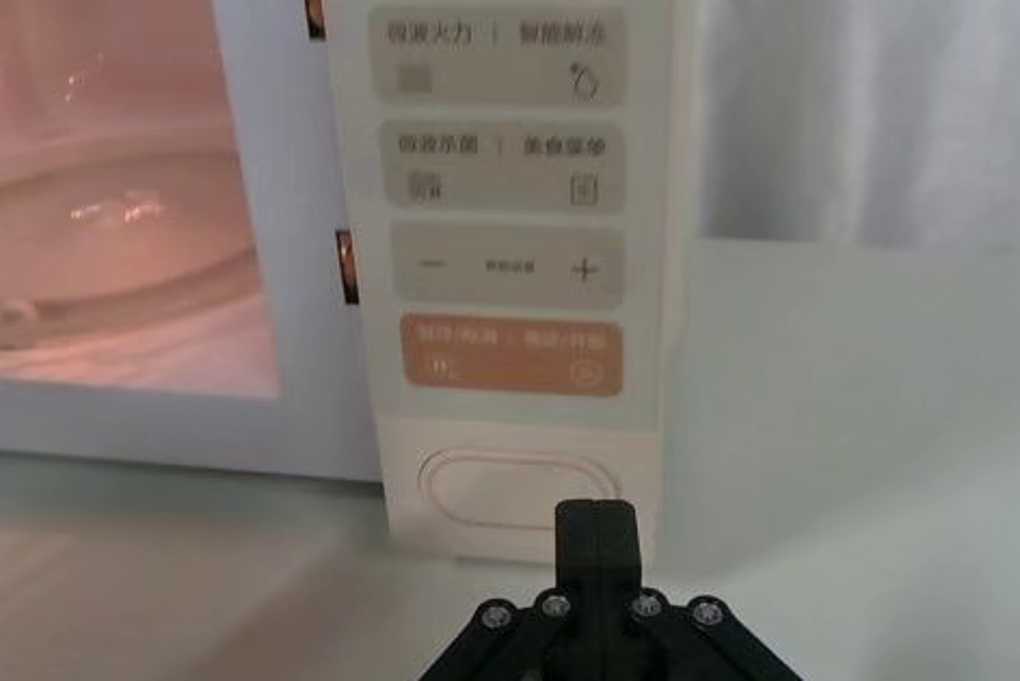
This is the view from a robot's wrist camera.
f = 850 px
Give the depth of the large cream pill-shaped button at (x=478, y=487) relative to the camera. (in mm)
245 millimetres
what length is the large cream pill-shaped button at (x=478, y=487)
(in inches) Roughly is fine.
2 inches
